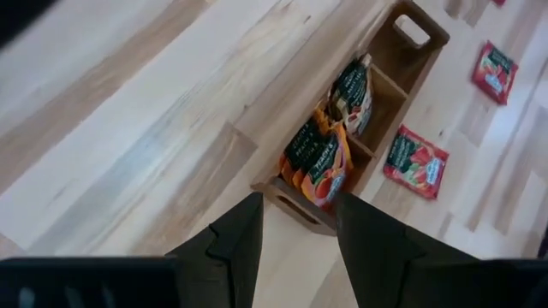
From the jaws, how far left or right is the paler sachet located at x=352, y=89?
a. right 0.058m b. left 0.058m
a.
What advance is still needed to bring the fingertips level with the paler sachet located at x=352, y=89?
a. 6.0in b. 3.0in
a.
